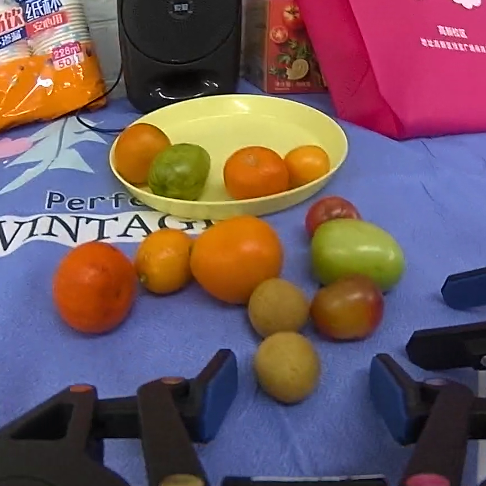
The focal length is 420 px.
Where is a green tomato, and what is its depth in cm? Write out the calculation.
Position in the image: (356, 254)
Endpoints: (309, 249), (404, 257)
Apparent span = sqrt((404 - 309)**2 + (257 - 249)**2) = 95 px
True span ~ 4.6 cm
Depth = focal length * true span / apparent span = 420 * 4.6 / 95 = 20.3 cm
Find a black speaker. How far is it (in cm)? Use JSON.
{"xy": [178, 1], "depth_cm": 34.2}
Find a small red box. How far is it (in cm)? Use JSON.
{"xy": [287, 46], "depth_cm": 42.3}
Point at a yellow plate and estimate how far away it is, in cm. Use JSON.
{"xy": [248, 114], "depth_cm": 38.0}
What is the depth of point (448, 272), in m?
0.230
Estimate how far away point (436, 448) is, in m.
0.072
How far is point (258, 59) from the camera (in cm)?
44.6
